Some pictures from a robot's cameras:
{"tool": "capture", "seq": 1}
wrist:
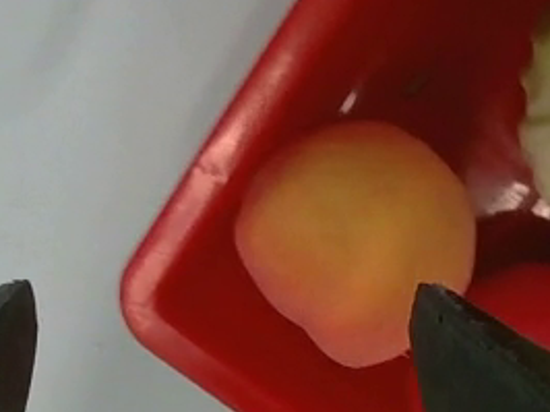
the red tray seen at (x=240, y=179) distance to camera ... 23.4 centimeters
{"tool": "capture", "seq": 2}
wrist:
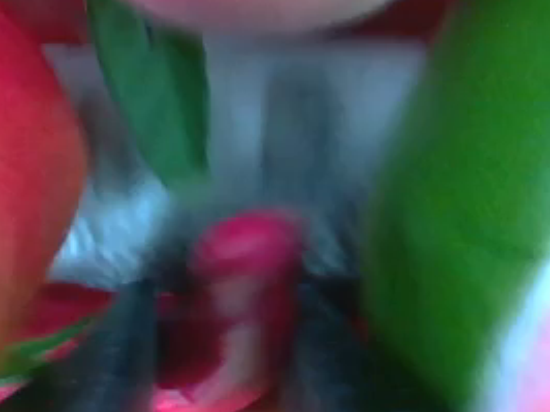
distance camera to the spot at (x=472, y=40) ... 10.1 centimeters
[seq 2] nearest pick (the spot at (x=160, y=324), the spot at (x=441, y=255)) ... The spot at (x=441, y=255)
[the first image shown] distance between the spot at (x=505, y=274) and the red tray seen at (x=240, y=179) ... 9.3 centimeters
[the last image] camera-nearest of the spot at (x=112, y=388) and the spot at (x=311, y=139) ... The spot at (x=112, y=388)
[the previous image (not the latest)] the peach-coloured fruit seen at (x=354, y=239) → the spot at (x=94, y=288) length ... 14.4 centimeters
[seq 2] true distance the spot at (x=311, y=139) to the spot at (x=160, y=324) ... 3.8 centimeters
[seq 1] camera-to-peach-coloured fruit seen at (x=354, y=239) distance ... 22.9 centimeters
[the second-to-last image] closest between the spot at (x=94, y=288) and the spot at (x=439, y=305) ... The spot at (x=439, y=305)
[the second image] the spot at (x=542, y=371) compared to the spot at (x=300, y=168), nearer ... The spot at (x=542, y=371)
